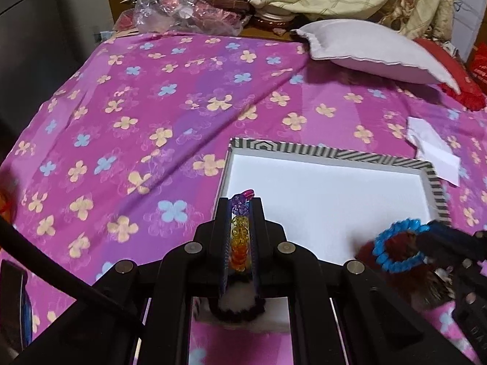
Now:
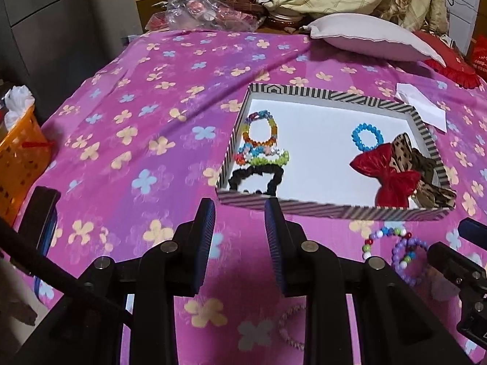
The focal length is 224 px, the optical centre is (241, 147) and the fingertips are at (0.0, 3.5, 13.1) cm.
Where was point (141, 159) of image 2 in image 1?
[102, 246]
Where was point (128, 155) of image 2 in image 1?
[86, 241]
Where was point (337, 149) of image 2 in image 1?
[342, 228]
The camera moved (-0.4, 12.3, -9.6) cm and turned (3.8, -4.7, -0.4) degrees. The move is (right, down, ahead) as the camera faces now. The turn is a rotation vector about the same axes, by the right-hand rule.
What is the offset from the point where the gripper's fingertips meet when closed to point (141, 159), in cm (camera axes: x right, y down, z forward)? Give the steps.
In image 1: (102, 246)
Lens distortion: too large to triangulate
Depth ≈ 32.9 cm
Right of the camera ≈ -15.7 cm
Down from the camera ≈ 2.0 cm
From the fingertips = (right, down, depth) − fingertips = (-15.7, 2.0, 32.9) − (0.0, 3.5, 13.1) = (-15.7, -1.5, 19.8) cm
Between the fingers? no
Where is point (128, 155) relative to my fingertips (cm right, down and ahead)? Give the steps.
In image 1: (86, 241)
Lens distortion: too large to triangulate
Depth ≈ 32.5 cm
Right of the camera ≈ -17.9 cm
Down from the camera ≈ 1.3 cm
From the fingertips = (right, down, depth) − fingertips = (-17.9, 1.3, 32.5) − (0.0, 3.5, 13.1) = (-17.9, -2.2, 19.4) cm
Between the fingers? no
